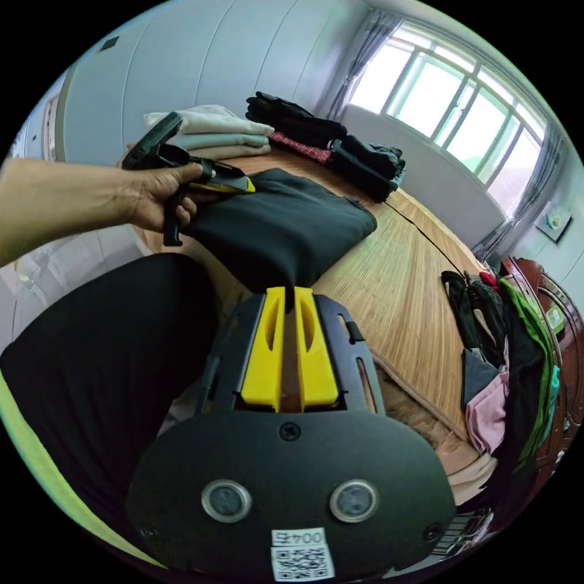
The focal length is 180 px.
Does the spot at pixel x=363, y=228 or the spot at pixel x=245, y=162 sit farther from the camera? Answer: The spot at pixel x=245, y=162.
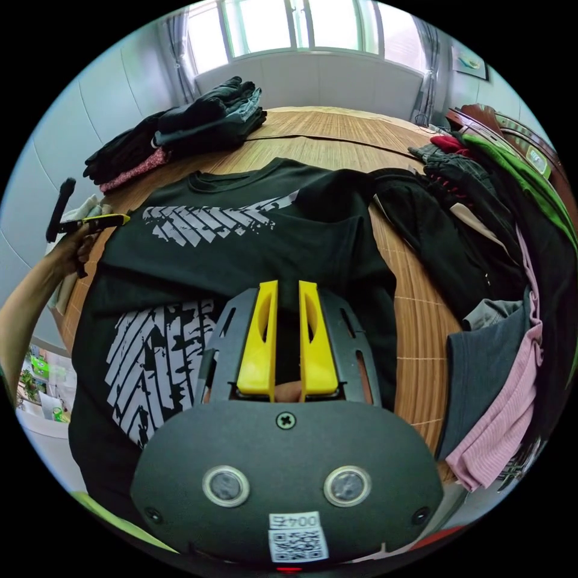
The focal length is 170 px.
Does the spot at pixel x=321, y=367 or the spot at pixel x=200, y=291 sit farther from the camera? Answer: The spot at pixel x=200, y=291.
